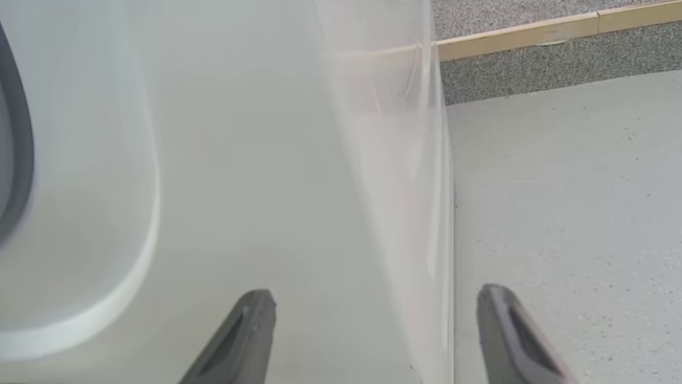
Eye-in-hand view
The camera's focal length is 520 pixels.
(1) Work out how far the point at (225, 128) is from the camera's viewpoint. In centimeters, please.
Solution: 20.3 cm.
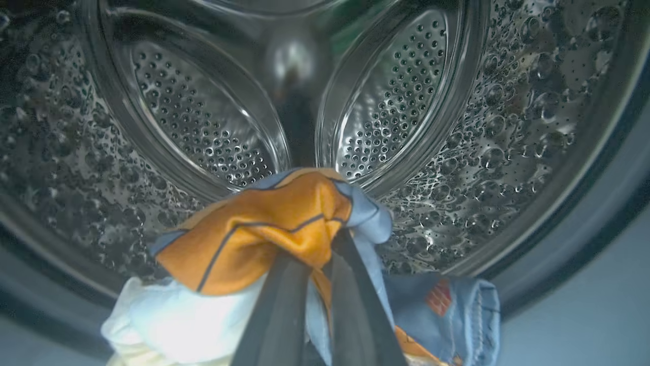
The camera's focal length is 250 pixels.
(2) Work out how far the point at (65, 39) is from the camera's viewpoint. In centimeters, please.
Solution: 24.8 cm.
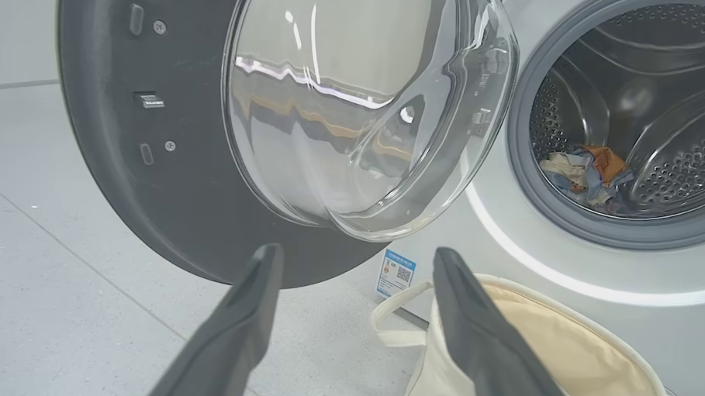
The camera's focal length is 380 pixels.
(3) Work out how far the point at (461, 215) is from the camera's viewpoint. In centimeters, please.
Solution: 63.7 cm.
